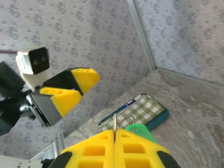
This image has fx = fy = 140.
[request] Which one is closer to the lens, point column 112, row 154 or point column 10, row 21, in this image?
[reply] Point column 112, row 154.
[request] Which lies at a shorter distance from the camera: point column 120, row 63 or the checked pouch @ column 140, row 108?
[reply] The checked pouch @ column 140, row 108.
[request] What depth would a depth sensor at the camera report for point column 189, row 160?
[reply] ~42 centimeters.
[request] What distance is there between point column 189, row 160 and point column 39, row 33?
[reply] ~76 centimeters.
